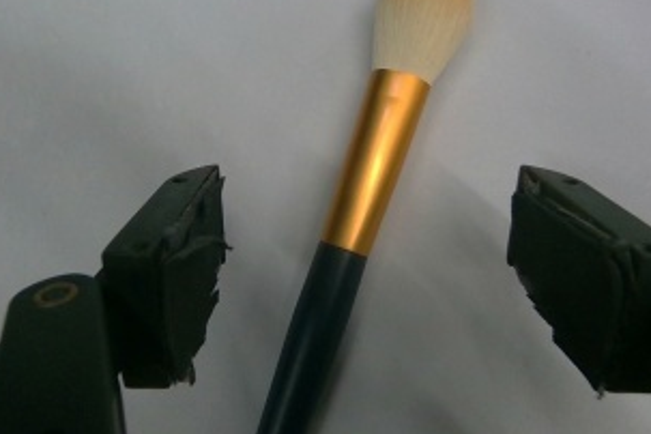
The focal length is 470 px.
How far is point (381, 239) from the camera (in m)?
0.121
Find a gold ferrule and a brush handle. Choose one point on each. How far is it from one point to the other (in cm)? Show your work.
Gold ferrule: pixel (398, 89), depth ≈ 11.7 cm
Brush handle: pixel (338, 265), depth ≈ 11.0 cm
Difference in the image plane ≈ 4.5 cm
Depth difference = 11.7 − 11.0 = 0.7 cm
Straight-line distance = √(difference in the image plane² + depth difference²) = √(4.5² + 0.7²) = 4.6 cm
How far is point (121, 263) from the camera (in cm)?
6.5
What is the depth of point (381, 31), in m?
0.121
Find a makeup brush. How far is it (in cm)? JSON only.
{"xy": [424, 11], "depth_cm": 11.7}
